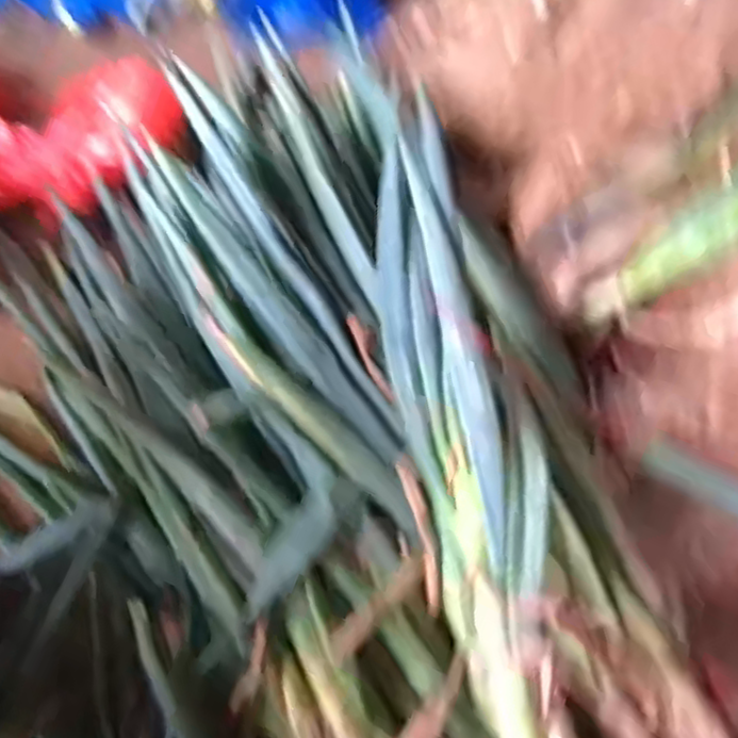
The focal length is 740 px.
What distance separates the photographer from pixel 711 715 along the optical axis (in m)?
0.696

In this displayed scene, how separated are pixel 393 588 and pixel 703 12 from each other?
0.587m

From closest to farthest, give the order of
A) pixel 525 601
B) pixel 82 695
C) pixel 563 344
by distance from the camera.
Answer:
pixel 525 601
pixel 82 695
pixel 563 344

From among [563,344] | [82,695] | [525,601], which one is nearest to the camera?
[525,601]

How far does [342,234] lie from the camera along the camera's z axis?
74.6 cm

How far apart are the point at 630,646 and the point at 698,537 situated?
0.369 ft

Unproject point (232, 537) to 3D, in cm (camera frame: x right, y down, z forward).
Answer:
(-12.9, 15.1, 67.6)

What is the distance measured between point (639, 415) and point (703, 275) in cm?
15.6

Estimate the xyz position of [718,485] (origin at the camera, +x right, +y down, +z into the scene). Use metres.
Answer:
(0.278, 0.091, 0.692)

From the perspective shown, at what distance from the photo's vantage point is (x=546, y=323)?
78.5 cm

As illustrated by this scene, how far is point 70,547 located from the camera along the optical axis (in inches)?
28.38

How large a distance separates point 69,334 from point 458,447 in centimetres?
47.3

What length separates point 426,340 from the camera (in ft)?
2.259

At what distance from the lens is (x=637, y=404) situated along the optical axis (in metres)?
0.715

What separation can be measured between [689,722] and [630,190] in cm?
48.6

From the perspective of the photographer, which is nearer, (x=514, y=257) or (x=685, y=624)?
(x=685, y=624)

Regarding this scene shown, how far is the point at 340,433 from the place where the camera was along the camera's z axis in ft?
2.313

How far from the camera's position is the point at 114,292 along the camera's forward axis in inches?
30.95

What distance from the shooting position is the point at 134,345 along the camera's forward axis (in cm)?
77.1

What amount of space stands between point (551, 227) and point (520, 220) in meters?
0.030

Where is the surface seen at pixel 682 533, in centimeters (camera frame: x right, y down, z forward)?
(25.2, 13.3, 70.0)

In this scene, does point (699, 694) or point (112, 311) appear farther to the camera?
point (112, 311)

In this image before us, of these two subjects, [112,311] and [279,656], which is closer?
[279,656]
